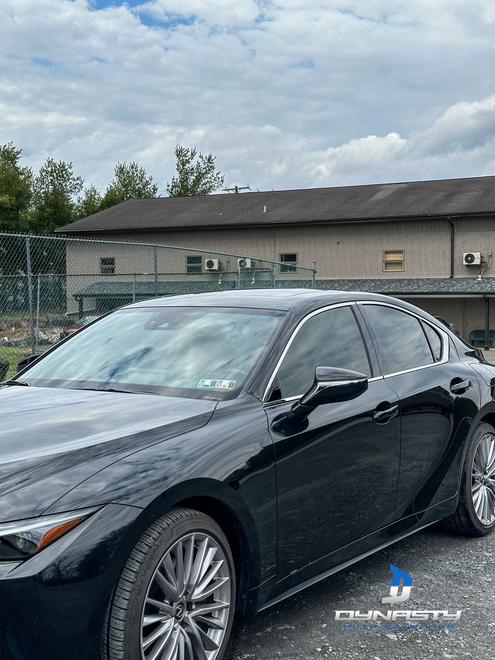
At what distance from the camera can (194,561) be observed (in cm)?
270

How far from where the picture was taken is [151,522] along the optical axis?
2498mm

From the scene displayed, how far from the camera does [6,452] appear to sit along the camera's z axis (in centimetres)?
257

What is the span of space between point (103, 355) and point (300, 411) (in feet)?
3.95

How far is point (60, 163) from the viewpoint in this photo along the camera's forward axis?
62500 millimetres

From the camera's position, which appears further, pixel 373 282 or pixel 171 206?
pixel 171 206

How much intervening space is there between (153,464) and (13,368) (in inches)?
384

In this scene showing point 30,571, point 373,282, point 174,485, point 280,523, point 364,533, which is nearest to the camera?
point 30,571

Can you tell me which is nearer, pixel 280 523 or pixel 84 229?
pixel 280 523

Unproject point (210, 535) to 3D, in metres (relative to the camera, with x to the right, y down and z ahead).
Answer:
(-0.15, 0.81, 2.76)

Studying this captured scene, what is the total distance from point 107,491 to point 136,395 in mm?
944

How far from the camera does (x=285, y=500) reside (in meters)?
3.12

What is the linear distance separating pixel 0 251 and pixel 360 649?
42.3 m

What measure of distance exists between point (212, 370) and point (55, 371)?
1.00 metres

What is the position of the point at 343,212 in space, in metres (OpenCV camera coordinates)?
(4.46, -5.47, 32.34)

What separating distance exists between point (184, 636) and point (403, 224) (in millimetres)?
30209

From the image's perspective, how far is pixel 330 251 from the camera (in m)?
32.4

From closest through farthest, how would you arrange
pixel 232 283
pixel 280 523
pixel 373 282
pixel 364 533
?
pixel 280 523, pixel 364 533, pixel 232 283, pixel 373 282

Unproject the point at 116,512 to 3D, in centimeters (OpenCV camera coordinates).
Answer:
(-44, 62, 236)

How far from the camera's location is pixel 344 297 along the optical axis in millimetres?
4121

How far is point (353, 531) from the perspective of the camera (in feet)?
11.9

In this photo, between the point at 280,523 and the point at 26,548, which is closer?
the point at 26,548

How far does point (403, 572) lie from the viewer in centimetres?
422
